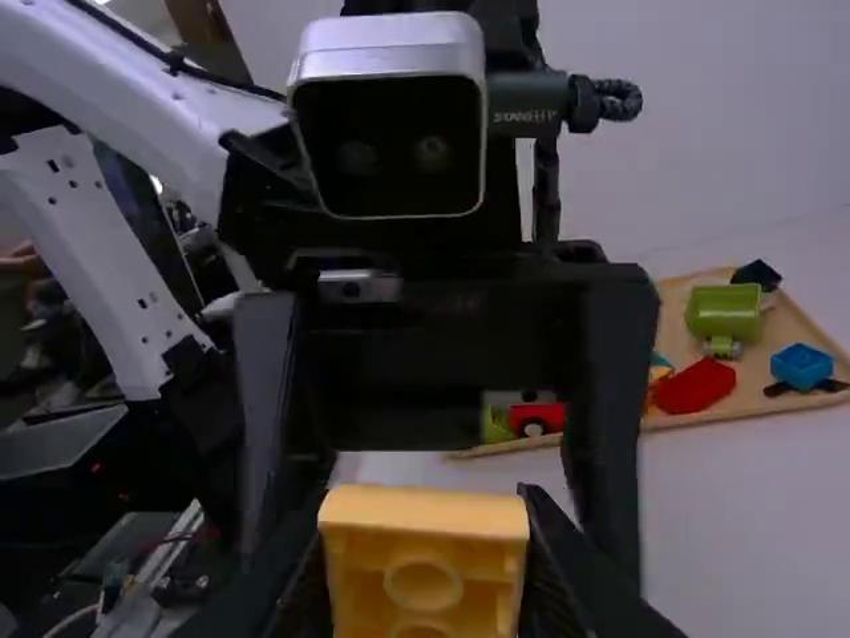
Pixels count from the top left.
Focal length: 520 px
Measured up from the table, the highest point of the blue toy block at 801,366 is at 31 mm.
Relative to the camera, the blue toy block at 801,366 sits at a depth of 430 mm.
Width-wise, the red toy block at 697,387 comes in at 39 mm.
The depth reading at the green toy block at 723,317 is 498 mm.
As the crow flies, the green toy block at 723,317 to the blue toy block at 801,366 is 84 mm.
